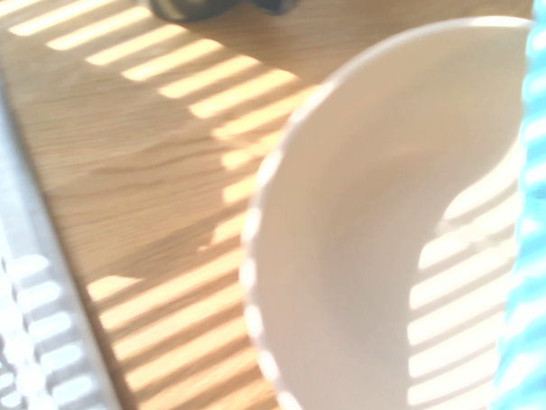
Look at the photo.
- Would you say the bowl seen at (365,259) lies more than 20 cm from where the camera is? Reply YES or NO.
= YES
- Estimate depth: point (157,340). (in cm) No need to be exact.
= 32
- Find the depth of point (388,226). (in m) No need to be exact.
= 0.32
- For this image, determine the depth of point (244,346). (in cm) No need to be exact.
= 33
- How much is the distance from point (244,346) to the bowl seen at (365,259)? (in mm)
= 88
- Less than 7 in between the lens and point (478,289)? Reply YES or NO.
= NO
